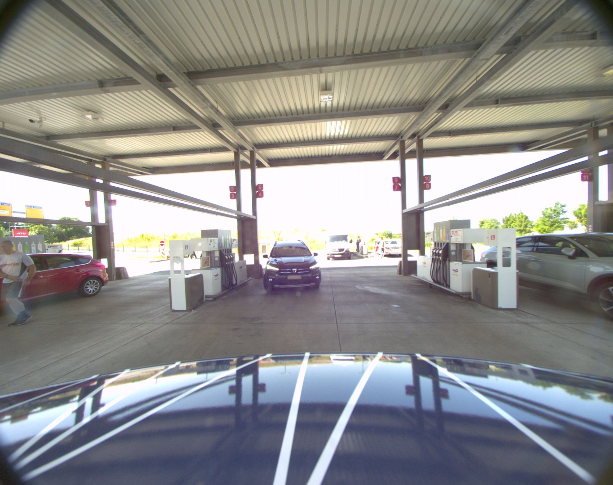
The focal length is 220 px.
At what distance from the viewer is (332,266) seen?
1442 centimetres

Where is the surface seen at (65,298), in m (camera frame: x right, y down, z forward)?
(-7.05, 1.56, 6.27)

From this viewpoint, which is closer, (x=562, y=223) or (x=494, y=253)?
(x=494, y=253)

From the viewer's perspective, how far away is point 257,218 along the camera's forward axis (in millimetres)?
9559

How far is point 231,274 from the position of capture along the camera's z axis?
7156mm

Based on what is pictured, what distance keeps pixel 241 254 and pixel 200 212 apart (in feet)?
13.7

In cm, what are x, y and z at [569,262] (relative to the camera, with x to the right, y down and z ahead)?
(505, 34, 415)

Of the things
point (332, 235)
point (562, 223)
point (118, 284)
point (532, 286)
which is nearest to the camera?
point (532, 286)

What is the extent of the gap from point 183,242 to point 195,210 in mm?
52134

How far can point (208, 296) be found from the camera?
5.79 m

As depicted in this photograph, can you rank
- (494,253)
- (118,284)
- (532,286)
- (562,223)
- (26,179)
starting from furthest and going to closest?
(562,223) → (118,284) → (532,286) → (494,253) → (26,179)

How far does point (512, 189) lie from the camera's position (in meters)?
3.78

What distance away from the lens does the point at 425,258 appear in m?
8.72

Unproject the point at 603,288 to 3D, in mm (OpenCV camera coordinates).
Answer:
(5070, 743, 3688)

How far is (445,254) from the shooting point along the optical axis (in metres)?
5.86

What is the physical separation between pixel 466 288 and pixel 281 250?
5.53 m

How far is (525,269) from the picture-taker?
514 centimetres

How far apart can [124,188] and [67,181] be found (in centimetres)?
74

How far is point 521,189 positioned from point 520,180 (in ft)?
3.62

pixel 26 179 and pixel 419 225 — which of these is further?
pixel 419 225

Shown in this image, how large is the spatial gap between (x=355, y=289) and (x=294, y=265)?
2530 mm

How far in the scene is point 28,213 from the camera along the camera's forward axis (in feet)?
127
